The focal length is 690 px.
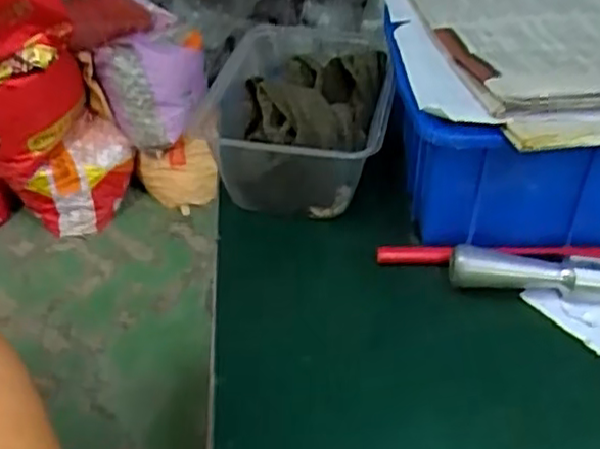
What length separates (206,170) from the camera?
1730 mm

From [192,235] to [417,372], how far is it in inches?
57.50

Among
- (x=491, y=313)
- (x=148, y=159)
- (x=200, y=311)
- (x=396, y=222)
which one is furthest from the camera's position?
(x=148, y=159)

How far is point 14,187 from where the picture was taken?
1.75 m

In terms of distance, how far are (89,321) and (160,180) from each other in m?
0.51

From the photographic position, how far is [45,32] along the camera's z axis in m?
1.87

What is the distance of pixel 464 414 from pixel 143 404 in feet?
3.32

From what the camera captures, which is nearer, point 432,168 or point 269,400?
point 269,400

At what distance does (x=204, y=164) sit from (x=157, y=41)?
0.42 metres

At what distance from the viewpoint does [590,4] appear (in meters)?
0.41

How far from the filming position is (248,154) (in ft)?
1.29

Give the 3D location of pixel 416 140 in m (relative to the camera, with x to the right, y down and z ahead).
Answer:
(0.061, -0.044, 0.365)

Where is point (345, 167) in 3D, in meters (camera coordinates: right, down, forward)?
(0.026, -0.032, 0.392)

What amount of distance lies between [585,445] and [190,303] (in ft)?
4.17

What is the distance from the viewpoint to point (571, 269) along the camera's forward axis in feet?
1.18

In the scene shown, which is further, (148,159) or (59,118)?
(148,159)

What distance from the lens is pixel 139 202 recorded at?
73.36 inches

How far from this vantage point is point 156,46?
6.152ft

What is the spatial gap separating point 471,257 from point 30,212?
5.248 feet

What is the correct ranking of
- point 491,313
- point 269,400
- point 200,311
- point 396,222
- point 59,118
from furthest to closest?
point 59,118 → point 200,311 → point 396,222 → point 491,313 → point 269,400

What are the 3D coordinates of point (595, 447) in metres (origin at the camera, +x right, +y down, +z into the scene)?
(0.127, 0.096, 0.301)

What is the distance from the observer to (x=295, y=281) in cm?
40.0

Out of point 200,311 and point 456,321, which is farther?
point 200,311
